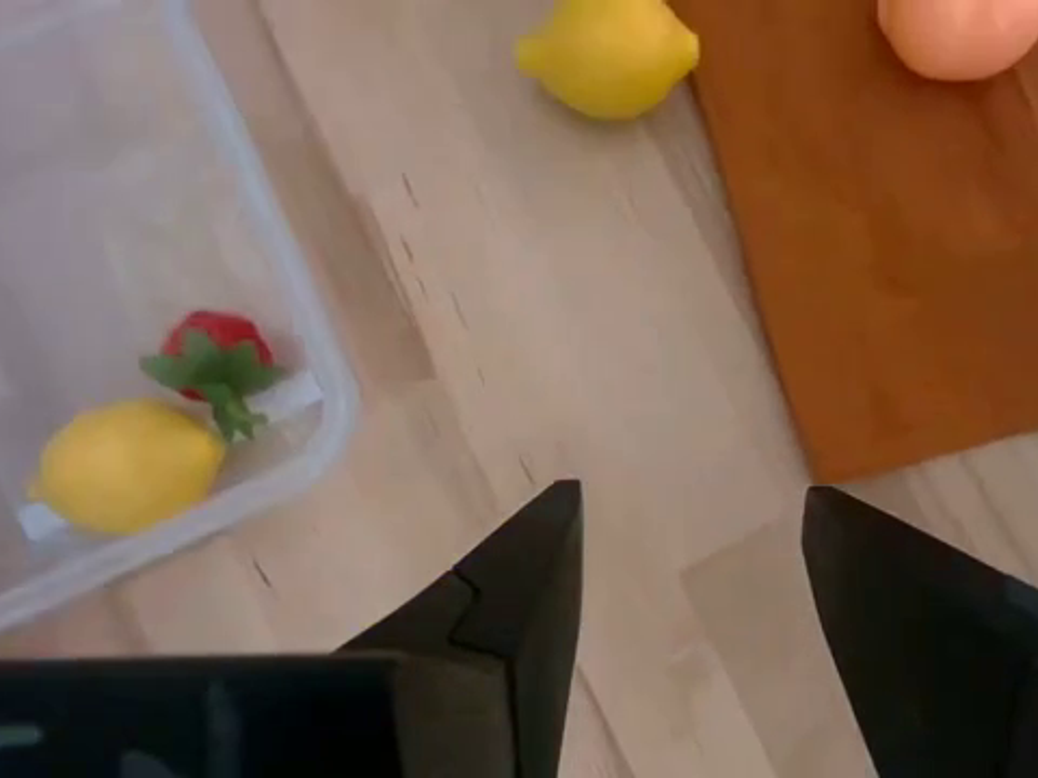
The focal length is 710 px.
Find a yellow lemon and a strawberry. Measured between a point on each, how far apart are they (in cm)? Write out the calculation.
Yellow lemon: pixel (610, 52), depth ~ 23.3 cm
Strawberry: pixel (213, 364), depth ~ 22.4 cm
Gap across the image ~ 16.5 cm
Depth gap = 23.3 - 22.4 = 0.9 cm
Straight-line distance = sqrt(gap across the image**2 + depth gap**2) = sqrt(16.5**2 + 0.9**2) = 16.5 cm
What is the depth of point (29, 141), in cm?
25.7
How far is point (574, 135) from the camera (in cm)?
26.8
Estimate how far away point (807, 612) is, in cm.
26.0
